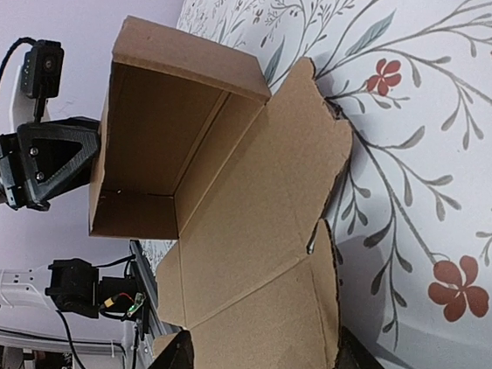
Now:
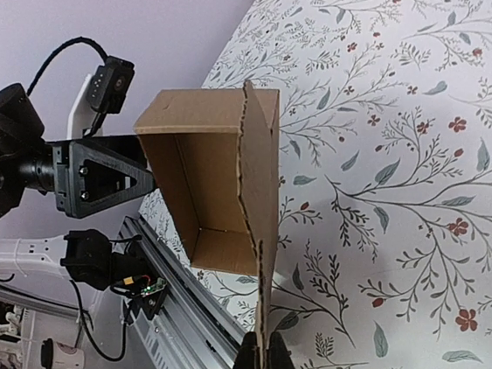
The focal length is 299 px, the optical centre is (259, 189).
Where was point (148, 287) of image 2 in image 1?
[133, 305]
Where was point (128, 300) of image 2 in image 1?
[135, 325]
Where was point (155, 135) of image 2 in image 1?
moved
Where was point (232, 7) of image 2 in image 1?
[173, 1]
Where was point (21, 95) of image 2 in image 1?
moved
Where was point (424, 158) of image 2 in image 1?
[310, 14]
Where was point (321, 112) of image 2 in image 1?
hidden
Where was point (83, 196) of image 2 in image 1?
moved
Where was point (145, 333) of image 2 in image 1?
[144, 355]
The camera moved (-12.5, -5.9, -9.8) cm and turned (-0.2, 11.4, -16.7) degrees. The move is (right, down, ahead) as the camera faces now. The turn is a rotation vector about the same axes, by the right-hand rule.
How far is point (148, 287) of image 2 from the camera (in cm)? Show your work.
In image 1: (133, 305)
Lens distortion: too large to triangulate
Depth ≈ 45.6 cm
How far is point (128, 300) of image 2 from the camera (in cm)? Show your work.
In image 1: (135, 325)
Lens distortion: too large to triangulate
Depth ≈ 53.1 cm
